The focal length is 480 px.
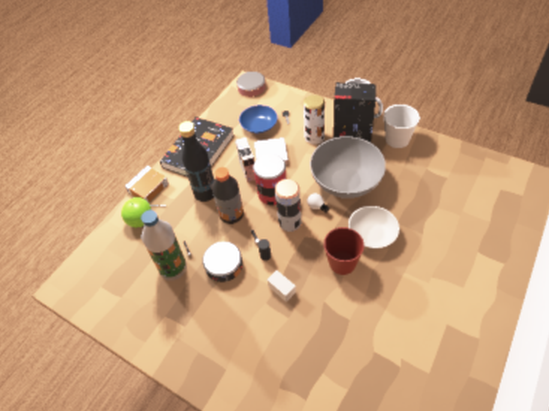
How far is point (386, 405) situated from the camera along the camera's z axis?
89.8 cm

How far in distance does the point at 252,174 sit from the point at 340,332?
437mm

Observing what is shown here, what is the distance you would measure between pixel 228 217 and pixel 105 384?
2.673 feet

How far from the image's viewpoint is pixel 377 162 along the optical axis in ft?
3.863

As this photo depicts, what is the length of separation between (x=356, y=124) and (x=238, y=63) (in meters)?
1.453

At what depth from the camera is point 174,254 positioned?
1010 mm

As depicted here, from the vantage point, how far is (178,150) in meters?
1.268

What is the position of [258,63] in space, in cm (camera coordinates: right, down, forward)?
(-8.5, -74.3, 247.4)

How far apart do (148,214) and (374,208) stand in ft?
1.655

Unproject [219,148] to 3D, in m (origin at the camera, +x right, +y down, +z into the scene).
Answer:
(-0.146, -0.152, 1.269)

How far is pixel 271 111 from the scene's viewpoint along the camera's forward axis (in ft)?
4.384

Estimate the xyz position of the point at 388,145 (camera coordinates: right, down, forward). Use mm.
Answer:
(296, -158, 1260)

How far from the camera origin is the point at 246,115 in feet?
4.402

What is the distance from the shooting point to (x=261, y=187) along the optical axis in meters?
1.124

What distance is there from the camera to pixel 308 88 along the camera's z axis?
232.7cm

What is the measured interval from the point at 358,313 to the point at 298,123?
1.848ft

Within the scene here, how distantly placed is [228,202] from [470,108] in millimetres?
1528

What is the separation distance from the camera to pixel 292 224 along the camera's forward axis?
43.30 inches
